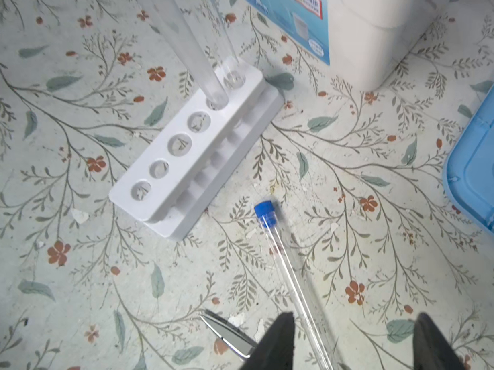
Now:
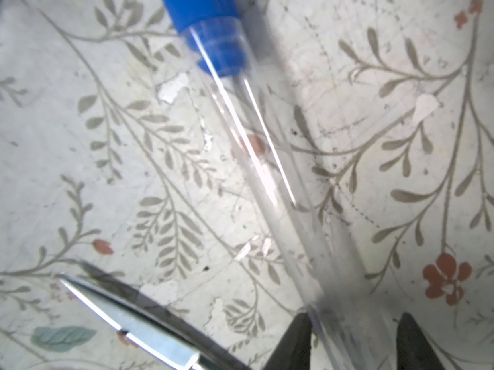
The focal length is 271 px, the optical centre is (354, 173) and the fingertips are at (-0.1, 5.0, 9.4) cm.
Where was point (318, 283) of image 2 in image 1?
[304, 304]
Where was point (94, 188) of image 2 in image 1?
[217, 274]
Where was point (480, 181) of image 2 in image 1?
[358, 249]
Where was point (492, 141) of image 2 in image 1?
[358, 234]
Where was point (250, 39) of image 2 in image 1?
[277, 215]
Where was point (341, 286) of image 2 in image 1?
[313, 303]
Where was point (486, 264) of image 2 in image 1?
[369, 282]
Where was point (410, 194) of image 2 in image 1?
[334, 258]
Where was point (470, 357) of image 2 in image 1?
[375, 333]
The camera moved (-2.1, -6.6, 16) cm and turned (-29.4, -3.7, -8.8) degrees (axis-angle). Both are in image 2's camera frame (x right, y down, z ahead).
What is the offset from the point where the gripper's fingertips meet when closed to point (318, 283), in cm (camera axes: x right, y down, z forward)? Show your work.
Same point in image 1: (304, 304)
Lens distortion: small
Without the rotation = (304, 304) rotated by (29.4, 3.7, 8.8) degrees = (319, 149)
Disparity in y = 149 - 283 = -134 px
Pixels from centre = 149 - 173 = -24 px
Depth = (focal length * move down - pixels from centre * move ahead) / disparity = (271 * (-6.6) - (-24) * 16) / (-134) = (-1788.6 - (-384)) / (-134) = -1404.6 / (-134) = 10.5 cm
Right of the camera ≈ -1.4 cm
Down from the camera ≈ 4.0 cm
Offset = (right, down, depth) - fingertips = (-1.4, 4.0, 10.5) - (-0.1, 5.0, 9.4) = (-1.3, -1.0, 1.1) cm
Between the fingers? maybe
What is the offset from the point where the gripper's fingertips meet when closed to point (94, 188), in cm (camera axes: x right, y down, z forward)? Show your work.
Same point in image 1: (217, 274)
Lens distortion: small
Without the rotation = (217, 274) rotated by (29.4, 3.7, 8.8) degrees = (240, 111)
Disparity in x = 240 - 94 = 146 px
Pixels from centre = 240 - 354 = -114 px
Depth = (focal length * move right - pixels from centre * move ahead) / disparity = (271 * (-2.1) - (-114) * 16) / 146 = (-569.1 - (-1824)) / 146 = 1254.9 / 146 = 8.6 cm
Right of the camera = (x - centre x) * depth / focal length = (94 - 354) * 8.6 / 271 = -8.3 cm
Down from the camera = (y - centre y) * depth / focal length = (188 - 173) * 8.6 / 271 = 0.5 cm
Offset = (right, down, depth) - fingertips = (-8.3, 0.5, 8.6) - (-0.1, 5.0, 9.4) = (-8.2, -4.5, -0.8) cm
Between the fingers? no
